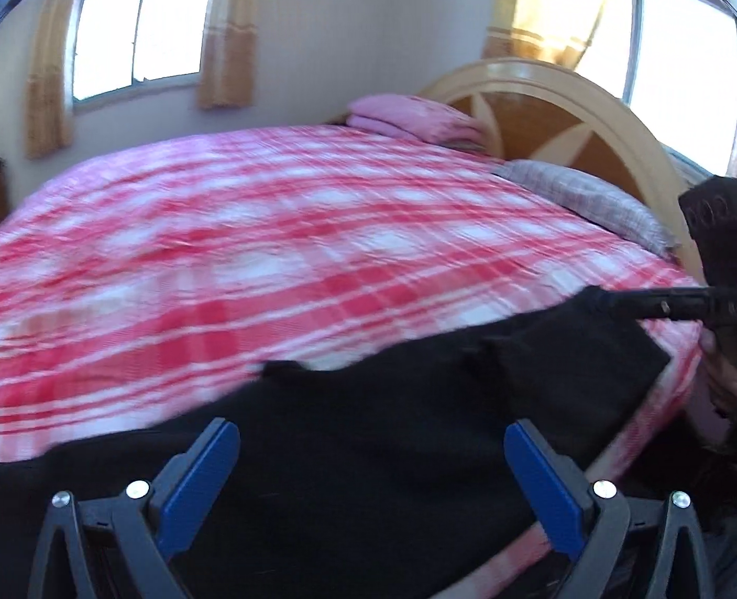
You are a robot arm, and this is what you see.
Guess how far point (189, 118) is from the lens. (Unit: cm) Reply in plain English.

Maybe 165.4 cm.

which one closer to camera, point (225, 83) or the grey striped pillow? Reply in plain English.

Should be the grey striped pillow.

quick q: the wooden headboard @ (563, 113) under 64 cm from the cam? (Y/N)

N.

